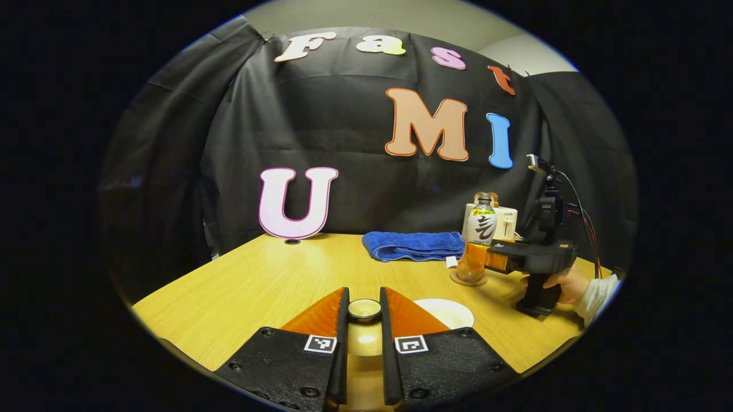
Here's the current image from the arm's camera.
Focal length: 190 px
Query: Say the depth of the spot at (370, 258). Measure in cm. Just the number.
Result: 47.7
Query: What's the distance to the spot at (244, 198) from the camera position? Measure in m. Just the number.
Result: 0.602
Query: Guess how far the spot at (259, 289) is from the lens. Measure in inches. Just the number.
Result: 10.2
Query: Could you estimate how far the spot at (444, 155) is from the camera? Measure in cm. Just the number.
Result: 63.6
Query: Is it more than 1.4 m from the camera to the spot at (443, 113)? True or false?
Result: false
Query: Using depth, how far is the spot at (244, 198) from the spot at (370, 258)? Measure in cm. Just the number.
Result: 53.9
